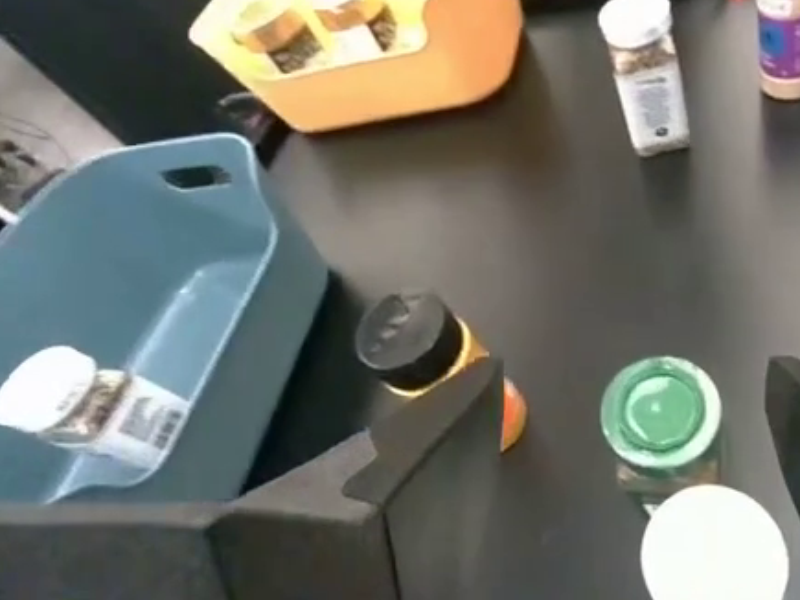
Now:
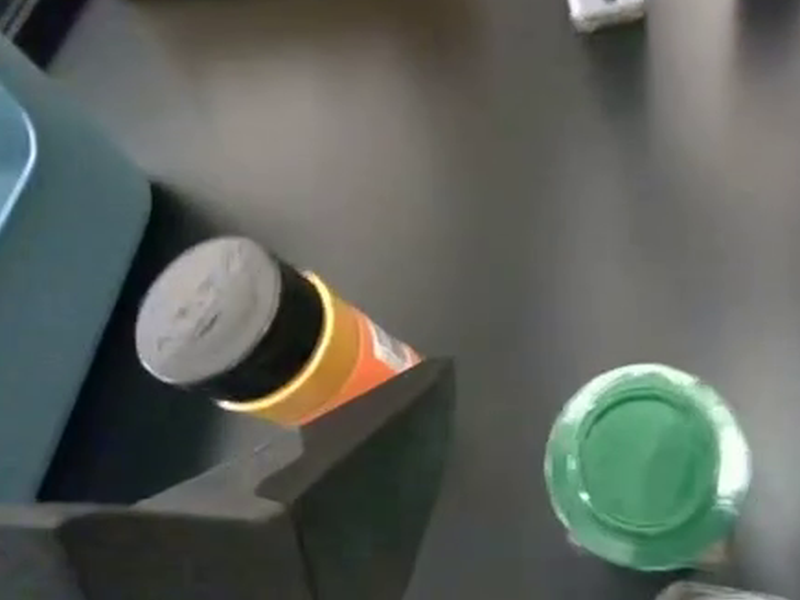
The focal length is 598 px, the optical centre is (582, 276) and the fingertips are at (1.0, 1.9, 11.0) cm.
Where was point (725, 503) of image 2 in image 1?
[706, 434]
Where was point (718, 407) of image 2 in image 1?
[706, 382]
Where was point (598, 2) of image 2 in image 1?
[652, 137]
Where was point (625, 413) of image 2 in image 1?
[649, 383]
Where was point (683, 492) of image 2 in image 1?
[680, 426]
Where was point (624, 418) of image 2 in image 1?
[648, 386]
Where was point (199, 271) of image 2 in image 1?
[401, 301]
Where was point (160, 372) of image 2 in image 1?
[371, 362]
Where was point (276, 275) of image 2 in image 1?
[441, 309]
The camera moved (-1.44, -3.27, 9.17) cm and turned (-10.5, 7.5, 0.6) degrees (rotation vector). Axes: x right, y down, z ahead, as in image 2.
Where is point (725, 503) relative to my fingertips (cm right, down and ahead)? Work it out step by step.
In image 1: (706, 434)
Lens distortion: small
Without the rotation = (706, 434) rotated by (10.5, -7.5, -0.6) degrees = (624, 318)
Disparity in y = 318 - 503 = -185 px
Pixels from centre = 318 - 276 = 42 px
Depth = (focal length · move down - pixels from centre · move ahead) / disparity = (598 · (-3.27) - 42 · 9.17) / (-185) = (-1955.46 - 385.14) / (-185) = -2340.6 / (-185) = 12.7 cm
Right of the camera = (x - centre x) · depth / focal length = (725 - 582) · 12.7 / 598 = 3.0 cm
Down from the camera = (y - centre y) · depth / focal length = (503 - 276) · 12.7 / 598 = 4.8 cm
Offset = (right, down, depth) - fingertips = (3.0, 4.8, 12.7) - (1.0, 1.9, 11.0) = (2.0, 2.9, 1.7) cm
Between the fingers? no
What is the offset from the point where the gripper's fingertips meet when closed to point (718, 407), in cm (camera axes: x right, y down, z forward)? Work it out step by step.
In image 1: (706, 382)
Lens distortion: small
Without the rotation = (706, 382) rotated by (10.5, -7.5, -0.6) degrees = (625, 269)
Disparity in y = 269 - 407 = -138 px
Pixels from centre = 269 - 276 = -7 px
Depth = (focal length · move down - pixels from centre · move ahead) / disparity = (598 · (-3.27) - (-7) · 9.17) / (-138) = (-1955.46 - (-64.19)) / (-138) = -1891.27 / (-138) = 13.7 cm
Right of the camera = (x - centre x) · depth / focal length = (718 - 582) · 13.7 / 598 = 3.1 cm
Down from the camera = (y - centre y) · depth / focal length = (407 - 276) · 13.7 / 598 = 3.0 cm
Offset = (right, down, depth) - fingertips = (3.1, 3.0, 13.7) - (1.0, 1.9, 11.0) = (2.1, 1.1, 2.7) cm
Between the fingers? no
